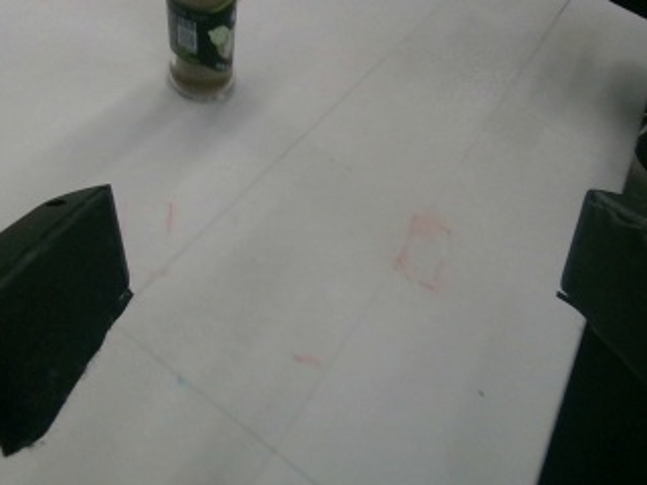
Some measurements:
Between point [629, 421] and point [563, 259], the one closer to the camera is point [629, 421].
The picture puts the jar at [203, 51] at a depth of 9.7 inches.
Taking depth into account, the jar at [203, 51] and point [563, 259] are 9.8 inches apart.
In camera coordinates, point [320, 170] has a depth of 10.5 inches.
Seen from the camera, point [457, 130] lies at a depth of 12.4 inches.
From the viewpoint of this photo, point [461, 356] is 8.8 inches away.
